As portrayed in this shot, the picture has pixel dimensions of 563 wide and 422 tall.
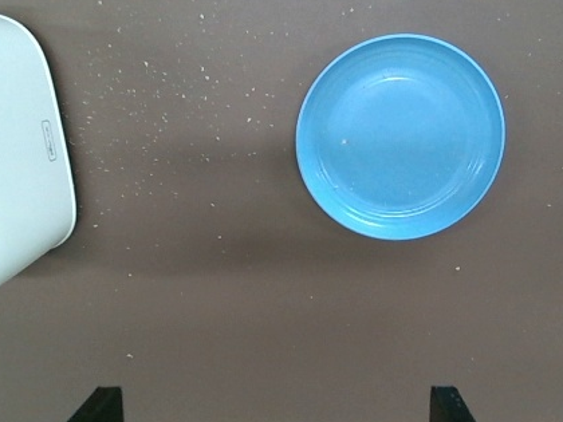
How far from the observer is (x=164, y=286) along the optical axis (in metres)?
0.575

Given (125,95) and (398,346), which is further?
(398,346)

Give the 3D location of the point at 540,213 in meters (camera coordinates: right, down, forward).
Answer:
(0.270, 0.003, 0.524)

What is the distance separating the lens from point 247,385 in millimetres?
609

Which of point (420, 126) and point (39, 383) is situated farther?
point (39, 383)

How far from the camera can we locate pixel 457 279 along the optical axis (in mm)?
552

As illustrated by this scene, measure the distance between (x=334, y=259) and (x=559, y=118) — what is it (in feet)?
0.875

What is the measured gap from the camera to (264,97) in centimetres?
50.6

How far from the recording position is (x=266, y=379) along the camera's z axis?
0.605m

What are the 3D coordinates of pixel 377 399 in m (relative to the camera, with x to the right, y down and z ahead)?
(0.113, 0.221, 0.605)

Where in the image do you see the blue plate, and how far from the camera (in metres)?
(401, 134), 0.500 metres

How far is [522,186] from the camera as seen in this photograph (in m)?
0.516

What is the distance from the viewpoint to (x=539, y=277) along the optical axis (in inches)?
21.47

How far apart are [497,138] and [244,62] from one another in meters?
0.252

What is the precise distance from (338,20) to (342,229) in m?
0.208

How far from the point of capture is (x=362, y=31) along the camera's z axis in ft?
1.579

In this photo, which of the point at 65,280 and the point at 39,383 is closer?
the point at 65,280

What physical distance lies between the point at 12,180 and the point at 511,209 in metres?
0.465
